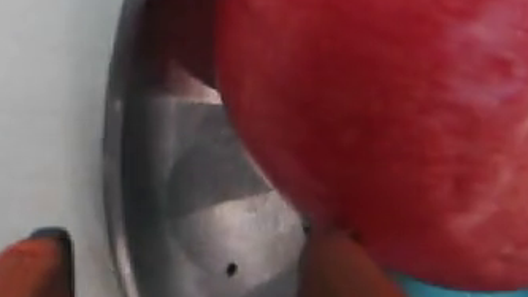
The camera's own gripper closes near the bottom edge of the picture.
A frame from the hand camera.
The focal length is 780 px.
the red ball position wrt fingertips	4 cm right, then 4 cm up, then 0 cm forward
